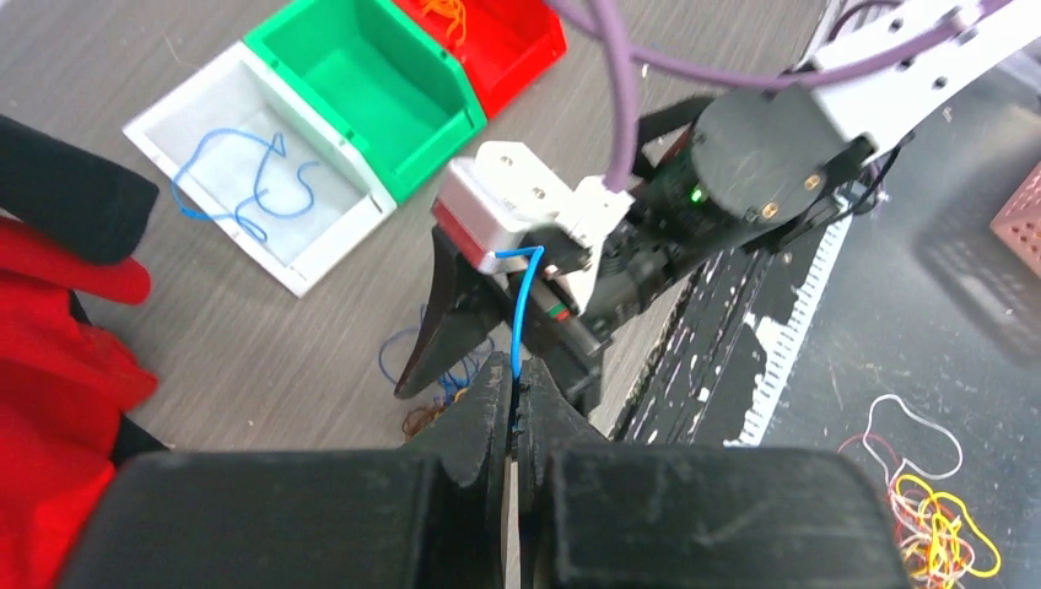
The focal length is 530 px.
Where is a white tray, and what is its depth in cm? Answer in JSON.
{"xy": [232, 97], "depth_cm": 46.7}
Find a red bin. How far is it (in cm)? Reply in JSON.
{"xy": [500, 36], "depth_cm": 55.9}
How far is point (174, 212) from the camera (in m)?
0.485
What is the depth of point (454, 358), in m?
0.317
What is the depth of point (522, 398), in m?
0.107
